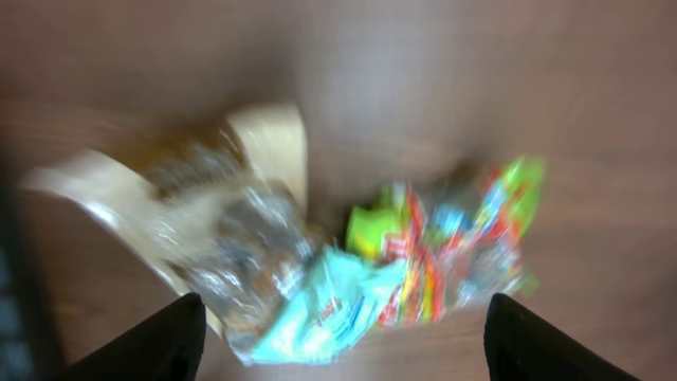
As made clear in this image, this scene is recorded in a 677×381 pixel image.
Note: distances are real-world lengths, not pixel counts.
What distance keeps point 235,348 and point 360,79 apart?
23.2 cm

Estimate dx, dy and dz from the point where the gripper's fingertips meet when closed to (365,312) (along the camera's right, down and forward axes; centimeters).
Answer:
(2.0, 5.8, 16.5)

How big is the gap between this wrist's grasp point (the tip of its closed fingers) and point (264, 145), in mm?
164

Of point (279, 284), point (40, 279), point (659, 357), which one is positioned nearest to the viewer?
point (279, 284)

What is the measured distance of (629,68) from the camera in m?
0.27

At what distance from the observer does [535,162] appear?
28.8cm

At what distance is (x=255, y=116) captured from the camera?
255 mm

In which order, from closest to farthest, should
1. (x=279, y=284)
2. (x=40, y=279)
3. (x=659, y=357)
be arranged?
(x=279, y=284)
(x=40, y=279)
(x=659, y=357)

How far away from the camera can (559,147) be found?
0.29 m

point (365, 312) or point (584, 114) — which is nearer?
point (365, 312)

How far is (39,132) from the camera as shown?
0.24m

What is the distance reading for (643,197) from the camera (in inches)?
12.12

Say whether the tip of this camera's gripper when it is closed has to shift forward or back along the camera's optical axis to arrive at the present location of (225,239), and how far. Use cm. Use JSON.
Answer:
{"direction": "forward", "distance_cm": 14.7}

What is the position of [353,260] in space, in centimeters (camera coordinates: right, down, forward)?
(1.0, 5.0, 24.9)

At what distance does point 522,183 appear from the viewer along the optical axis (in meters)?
0.23

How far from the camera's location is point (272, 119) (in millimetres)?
254

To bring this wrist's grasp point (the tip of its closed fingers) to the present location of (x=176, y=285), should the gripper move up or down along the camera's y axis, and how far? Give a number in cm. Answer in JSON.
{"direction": "down", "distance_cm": 3.4}

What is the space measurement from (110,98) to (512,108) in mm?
303

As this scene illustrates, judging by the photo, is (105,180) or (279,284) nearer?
(105,180)

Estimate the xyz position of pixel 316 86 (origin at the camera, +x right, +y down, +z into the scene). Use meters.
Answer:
(-0.017, -0.078, 0.254)

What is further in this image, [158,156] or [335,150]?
[335,150]

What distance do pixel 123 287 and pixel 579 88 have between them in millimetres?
406

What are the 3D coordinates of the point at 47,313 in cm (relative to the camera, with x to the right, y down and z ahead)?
(-24.2, 10.1, 28.1)

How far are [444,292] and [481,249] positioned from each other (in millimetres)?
45

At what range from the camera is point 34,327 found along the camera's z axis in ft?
0.92

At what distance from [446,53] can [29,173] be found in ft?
1.06

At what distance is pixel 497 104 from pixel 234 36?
205mm
